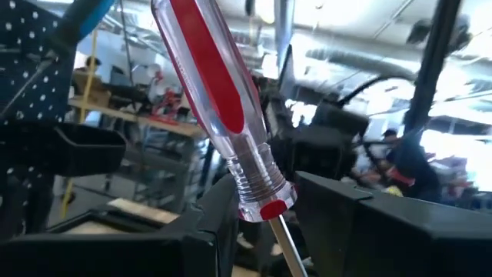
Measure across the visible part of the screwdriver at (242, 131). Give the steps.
Real size ≈ 2.2 cm
Edges: (214, 144), (263, 123)
Size in the image = √((263 − 214)² + (144 − 123)²) = 53 px
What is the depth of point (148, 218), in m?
0.724
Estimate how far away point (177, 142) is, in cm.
249.2
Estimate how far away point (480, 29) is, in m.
3.258
